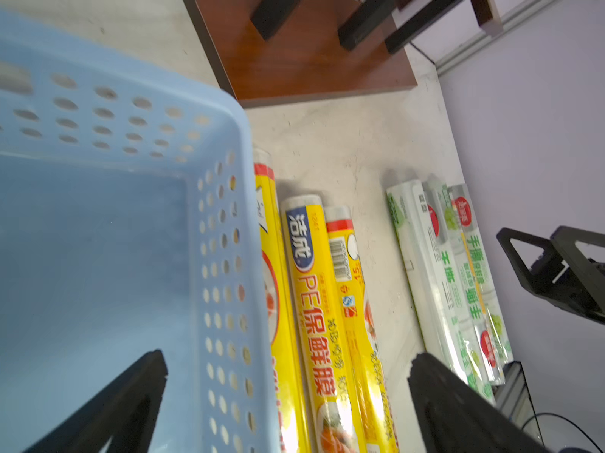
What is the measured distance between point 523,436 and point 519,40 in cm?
86.9

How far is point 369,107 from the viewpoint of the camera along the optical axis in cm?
41.6

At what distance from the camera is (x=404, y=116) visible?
50.3cm

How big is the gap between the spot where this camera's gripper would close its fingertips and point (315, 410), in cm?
14.9

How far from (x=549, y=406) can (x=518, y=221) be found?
39.6 centimetres

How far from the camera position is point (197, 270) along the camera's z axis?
0.590ft

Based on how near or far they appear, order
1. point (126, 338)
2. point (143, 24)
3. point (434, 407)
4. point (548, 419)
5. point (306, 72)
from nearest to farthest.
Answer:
point (434, 407), point (126, 338), point (143, 24), point (306, 72), point (548, 419)

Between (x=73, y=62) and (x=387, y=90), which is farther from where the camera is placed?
(x=387, y=90)

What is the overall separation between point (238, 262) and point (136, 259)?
0.078m

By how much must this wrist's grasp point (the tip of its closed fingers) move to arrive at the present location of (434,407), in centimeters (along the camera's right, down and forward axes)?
(4.8, 0.8, -0.7)

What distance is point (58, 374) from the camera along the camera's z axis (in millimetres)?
133

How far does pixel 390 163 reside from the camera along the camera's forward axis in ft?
1.394

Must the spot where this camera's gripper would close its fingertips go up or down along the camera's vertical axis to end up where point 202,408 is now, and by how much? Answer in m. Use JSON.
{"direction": "down", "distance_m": 0.067}

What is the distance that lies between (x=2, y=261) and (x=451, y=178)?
2.324 feet

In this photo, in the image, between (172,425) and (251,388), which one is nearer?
(251,388)

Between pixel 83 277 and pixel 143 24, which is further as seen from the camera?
pixel 143 24

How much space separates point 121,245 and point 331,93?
29.2 centimetres

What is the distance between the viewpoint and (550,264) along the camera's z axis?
1.106ft

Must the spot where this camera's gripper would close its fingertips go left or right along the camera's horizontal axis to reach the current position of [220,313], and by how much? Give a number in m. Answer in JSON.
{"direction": "left", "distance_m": 0.047}

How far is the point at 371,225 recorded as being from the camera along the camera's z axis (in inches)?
13.88

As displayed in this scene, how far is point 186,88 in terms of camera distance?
0.400ft

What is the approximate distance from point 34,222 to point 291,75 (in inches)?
10.19

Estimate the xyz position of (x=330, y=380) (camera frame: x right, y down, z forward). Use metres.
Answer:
(0.022, 0.118, 0.210)

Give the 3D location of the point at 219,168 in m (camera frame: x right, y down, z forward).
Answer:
(-0.053, -0.035, 0.161)

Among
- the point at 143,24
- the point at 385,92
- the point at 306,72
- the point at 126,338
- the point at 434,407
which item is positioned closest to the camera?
the point at 434,407

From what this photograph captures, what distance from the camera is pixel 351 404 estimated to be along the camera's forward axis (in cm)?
21.2

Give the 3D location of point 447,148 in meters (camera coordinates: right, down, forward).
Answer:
(0.354, -0.178, 0.635)
